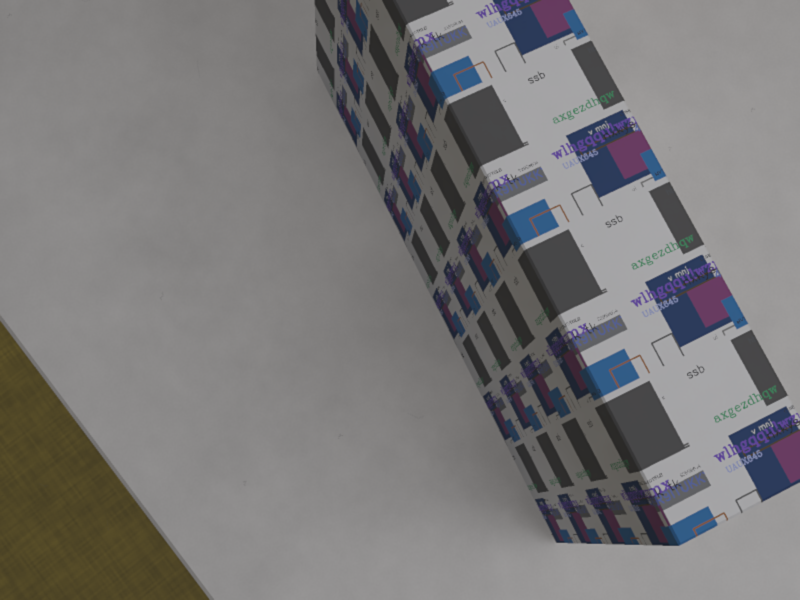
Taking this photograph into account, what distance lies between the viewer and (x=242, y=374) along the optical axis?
0.583 meters

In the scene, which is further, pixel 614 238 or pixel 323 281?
pixel 323 281

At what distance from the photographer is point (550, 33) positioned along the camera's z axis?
1.326 feet

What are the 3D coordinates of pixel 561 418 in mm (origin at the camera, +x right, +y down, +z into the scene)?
(64, 47, 444)

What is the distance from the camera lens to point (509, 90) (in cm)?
39.9

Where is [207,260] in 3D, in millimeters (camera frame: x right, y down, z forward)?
(-102, -21, 594)

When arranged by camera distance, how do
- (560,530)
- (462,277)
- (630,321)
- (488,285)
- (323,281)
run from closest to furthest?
1. (630,321)
2. (488,285)
3. (462,277)
4. (560,530)
5. (323,281)

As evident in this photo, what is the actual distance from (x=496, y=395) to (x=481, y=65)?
19.8 cm

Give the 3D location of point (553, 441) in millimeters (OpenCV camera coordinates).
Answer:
(65, 60, 476)

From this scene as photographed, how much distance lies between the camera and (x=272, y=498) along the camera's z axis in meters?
0.571

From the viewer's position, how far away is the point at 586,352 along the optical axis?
0.381 metres

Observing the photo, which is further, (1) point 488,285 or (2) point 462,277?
(2) point 462,277

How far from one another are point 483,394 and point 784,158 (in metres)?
0.217

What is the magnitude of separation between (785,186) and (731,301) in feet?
0.860

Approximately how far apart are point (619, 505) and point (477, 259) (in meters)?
0.113

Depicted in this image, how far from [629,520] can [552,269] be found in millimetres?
102

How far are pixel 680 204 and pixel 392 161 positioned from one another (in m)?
0.176

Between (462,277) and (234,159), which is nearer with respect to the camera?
(462,277)

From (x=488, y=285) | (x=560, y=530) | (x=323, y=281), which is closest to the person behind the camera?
(x=488, y=285)

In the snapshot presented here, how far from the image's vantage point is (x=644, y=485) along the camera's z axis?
0.376 metres

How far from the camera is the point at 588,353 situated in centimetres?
38.1

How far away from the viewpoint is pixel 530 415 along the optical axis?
0.496m

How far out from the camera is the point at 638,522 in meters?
0.405
